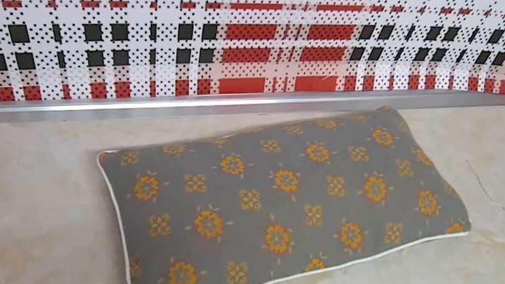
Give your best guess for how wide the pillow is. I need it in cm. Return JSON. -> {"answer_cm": 15.1}
